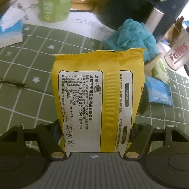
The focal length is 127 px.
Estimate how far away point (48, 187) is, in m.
0.035
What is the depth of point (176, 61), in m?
0.331
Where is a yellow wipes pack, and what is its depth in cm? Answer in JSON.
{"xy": [98, 97], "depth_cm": 9.7}
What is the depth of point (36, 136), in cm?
8.0
